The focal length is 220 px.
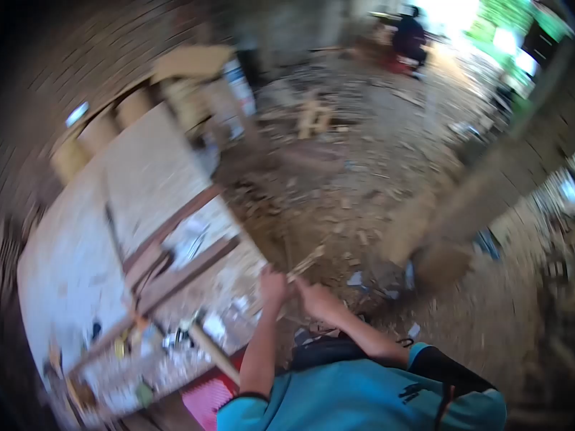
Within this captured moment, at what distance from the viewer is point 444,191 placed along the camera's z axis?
49.62 inches

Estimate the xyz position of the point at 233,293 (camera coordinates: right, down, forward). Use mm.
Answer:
(-155, 221, 587)

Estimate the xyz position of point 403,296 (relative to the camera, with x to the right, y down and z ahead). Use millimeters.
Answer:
(759, 531, 1230)

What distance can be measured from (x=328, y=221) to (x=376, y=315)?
0.718 meters

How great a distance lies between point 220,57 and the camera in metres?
1.491

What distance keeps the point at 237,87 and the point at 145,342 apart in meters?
2.010

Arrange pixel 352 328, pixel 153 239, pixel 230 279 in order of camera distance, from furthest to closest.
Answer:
pixel 153 239, pixel 230 279, pixel 352 328

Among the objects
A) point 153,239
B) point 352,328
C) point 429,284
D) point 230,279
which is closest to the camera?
point 352,328

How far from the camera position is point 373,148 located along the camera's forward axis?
179.7cm

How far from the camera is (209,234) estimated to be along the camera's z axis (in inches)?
25.59

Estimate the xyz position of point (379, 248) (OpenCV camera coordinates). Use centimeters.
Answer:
(60.3, 21.8, 135.5)

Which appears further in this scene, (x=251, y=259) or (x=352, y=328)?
(x=251, y=259)

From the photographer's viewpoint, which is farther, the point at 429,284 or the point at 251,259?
the point at 429,284

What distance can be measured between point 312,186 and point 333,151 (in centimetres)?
38.0

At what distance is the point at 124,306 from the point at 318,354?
636 millimetres

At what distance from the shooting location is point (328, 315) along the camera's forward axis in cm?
39.5

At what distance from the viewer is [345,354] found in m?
0.350

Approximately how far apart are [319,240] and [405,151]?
1229 mm

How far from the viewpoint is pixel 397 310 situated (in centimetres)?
121.1

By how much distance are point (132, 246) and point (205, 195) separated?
34.7cm

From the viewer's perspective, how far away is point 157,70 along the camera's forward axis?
54.53 inches

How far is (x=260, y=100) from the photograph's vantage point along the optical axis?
220.2cm
